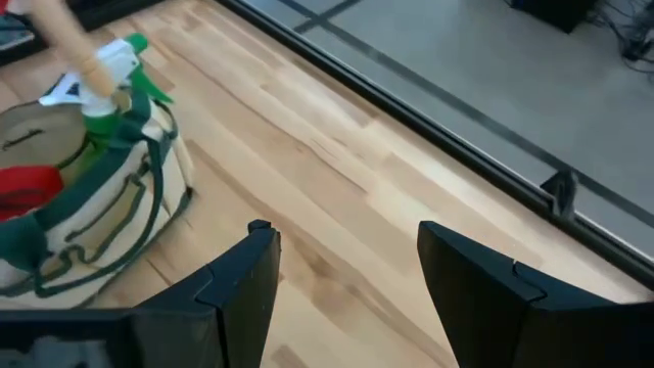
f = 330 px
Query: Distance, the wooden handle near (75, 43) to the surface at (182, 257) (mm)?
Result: ~228 millimeters
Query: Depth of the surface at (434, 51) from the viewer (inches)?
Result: ~78.0 inches
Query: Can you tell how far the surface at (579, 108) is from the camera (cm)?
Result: ~182.5 centimeters
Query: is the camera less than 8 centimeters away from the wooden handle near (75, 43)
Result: no
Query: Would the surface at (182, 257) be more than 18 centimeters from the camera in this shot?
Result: yes
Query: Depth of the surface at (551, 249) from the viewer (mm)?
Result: ~392 millimeters
